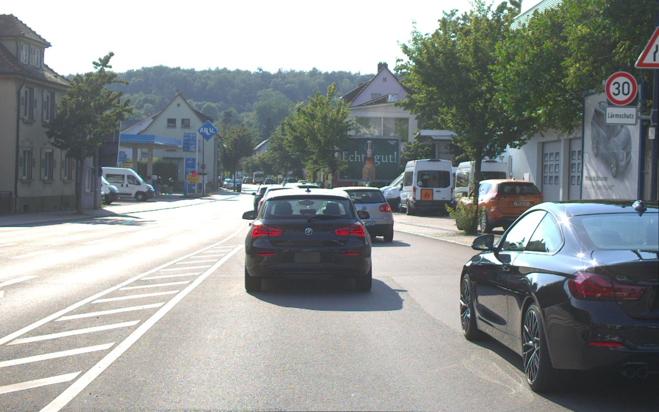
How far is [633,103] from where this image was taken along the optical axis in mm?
20906

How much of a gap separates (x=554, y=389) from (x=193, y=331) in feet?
16.4

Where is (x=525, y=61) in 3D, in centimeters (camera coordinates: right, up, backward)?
(455, 320, -2701)

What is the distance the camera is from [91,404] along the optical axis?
8.29 metres

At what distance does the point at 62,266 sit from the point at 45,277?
248 cm

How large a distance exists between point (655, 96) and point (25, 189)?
3744 centimetres

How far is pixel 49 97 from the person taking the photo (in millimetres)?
58164

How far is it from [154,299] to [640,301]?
9.14 m

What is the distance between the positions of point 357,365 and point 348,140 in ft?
195

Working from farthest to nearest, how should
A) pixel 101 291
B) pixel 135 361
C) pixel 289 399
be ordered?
1. pixel 101 291
2. pixel 135 361
3. pixel 289 399

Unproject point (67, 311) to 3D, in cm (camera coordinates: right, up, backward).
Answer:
(-313, -132, -1416)

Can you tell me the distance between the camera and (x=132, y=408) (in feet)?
27.0

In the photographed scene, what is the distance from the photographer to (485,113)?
33.7 metres

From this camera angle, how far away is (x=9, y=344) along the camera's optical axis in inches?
448

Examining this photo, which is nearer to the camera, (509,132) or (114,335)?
(114,335)

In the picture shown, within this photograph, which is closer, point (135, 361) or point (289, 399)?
point (289, 399)

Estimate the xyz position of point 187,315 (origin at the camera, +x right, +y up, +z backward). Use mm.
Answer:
(-1624, -1312, -13699)

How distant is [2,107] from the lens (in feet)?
181

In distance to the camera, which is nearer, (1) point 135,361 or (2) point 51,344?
(1) point 135,361

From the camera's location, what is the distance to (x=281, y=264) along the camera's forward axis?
50.6 feet

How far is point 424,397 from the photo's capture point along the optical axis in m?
8.55

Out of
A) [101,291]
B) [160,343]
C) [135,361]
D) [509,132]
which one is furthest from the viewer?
[509,132]

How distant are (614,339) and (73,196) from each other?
56.8 metres
